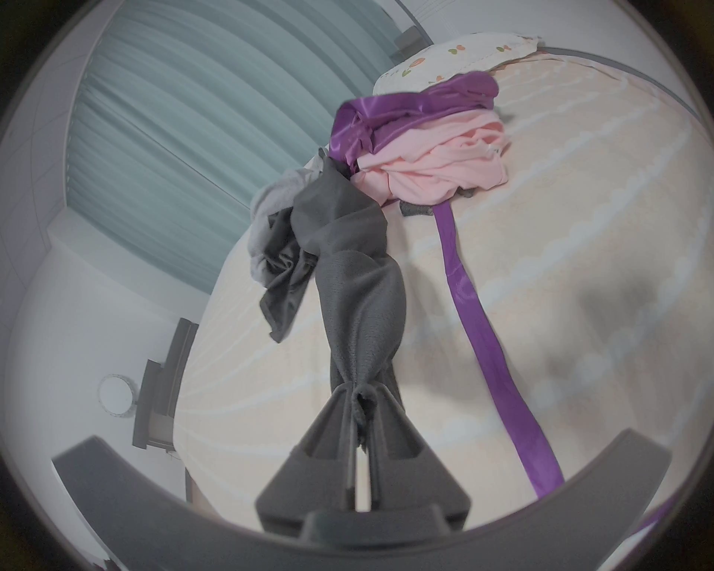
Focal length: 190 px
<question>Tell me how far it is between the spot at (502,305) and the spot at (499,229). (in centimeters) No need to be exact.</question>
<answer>My estimate is 7 cm.</answer>
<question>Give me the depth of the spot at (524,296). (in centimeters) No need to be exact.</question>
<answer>10 cm from the camera.</answer>
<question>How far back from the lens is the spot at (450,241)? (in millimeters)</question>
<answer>Estimated at 158 mm.</answer>
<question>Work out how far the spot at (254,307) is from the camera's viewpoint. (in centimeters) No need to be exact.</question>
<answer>40 cm or so.</answer>
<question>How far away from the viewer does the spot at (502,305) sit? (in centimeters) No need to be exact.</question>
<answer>Looks like 11 cm.</answer>
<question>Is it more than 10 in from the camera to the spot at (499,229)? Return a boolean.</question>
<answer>false</answer>
